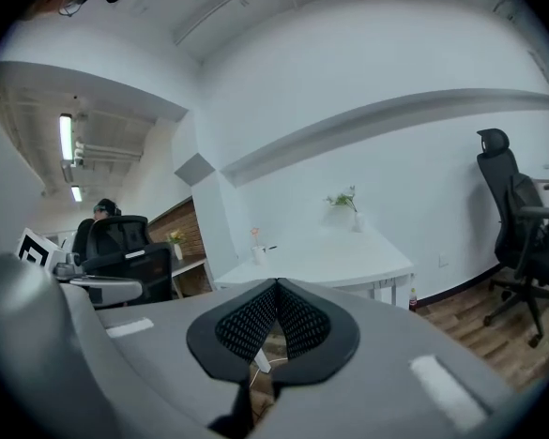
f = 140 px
depth of the surface at <314, 213> ... 99.1 centimeters
depth of the surface at <188, 170> ... 110.5 centimeters
depth of the surface at <219, 264> ... 121.5 centimeters
depth of the surface at <317, 206> ... 97.6 centimeters
